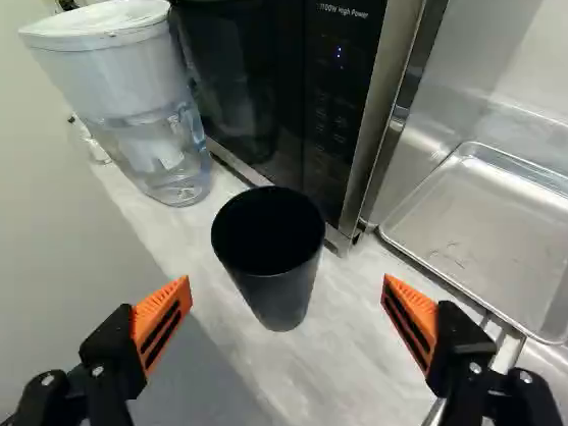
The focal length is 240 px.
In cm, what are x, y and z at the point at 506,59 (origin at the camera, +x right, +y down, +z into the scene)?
(31.7, -21.9, 34.7)

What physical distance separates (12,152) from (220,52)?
544 millimetres

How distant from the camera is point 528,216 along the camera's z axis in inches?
14.88

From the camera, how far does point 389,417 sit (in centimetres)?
23.1

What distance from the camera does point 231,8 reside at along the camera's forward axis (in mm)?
232

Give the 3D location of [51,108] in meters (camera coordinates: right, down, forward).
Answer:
(-0.488, -0.219, 0.512)

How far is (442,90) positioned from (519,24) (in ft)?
0.67

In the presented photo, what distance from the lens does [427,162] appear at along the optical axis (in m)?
0.35

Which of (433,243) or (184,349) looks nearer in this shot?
(184,349)

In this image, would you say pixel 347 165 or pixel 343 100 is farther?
pixel 347 165

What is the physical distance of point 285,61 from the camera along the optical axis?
0.22 meters

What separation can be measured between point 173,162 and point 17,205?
47.4 cm

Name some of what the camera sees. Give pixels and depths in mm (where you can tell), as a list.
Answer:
- microwave [347,84]: 186 mm
- water pitcher [138,95]
- metal tray [495,237]: 355 mm
- black cup [281,287]: 177 mm

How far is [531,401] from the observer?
8.4 cm

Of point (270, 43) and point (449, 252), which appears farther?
point (449, 252)

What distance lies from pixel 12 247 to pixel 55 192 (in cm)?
15.8

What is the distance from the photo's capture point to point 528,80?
16.16 inches

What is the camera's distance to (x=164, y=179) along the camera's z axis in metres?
0.40
